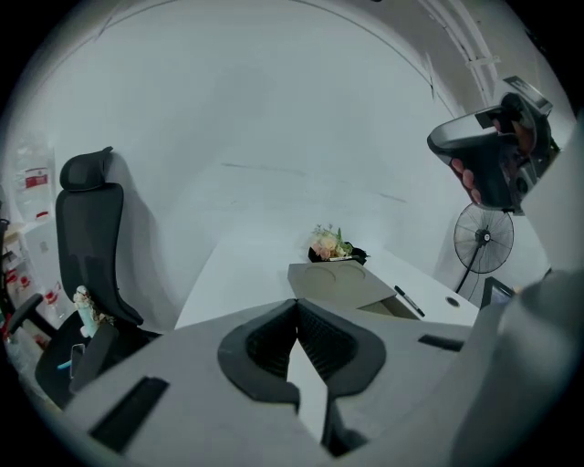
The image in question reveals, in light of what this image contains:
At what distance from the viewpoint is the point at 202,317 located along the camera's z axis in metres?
0.217

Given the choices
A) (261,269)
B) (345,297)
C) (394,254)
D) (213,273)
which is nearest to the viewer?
(345,297)

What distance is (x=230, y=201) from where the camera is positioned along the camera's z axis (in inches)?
18.84

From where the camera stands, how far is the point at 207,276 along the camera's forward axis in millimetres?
330

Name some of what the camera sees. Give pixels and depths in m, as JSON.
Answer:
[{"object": "marker", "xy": [408, 300], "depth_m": 0.324}, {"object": "flowers", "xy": [330, 245], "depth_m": 0.484}, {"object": "box", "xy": [339, 284], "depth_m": 0.323}]

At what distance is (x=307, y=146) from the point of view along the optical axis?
486 mm

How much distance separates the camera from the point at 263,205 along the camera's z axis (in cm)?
51.5

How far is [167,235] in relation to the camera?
1.460 feet

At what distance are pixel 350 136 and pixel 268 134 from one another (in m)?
0.358

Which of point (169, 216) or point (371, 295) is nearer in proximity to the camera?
point (371, 295)

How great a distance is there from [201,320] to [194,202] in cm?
41.1

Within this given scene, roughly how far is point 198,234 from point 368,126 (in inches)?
35.15

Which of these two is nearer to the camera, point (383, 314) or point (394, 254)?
point (383, 314)

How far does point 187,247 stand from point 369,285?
65.8 centimetres

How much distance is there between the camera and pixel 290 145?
0.470 meters

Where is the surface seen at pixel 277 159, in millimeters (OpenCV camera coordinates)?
(-56, -270, 476)

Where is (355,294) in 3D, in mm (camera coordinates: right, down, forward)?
(145, 146, 289)

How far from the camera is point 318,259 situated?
0.502 meters
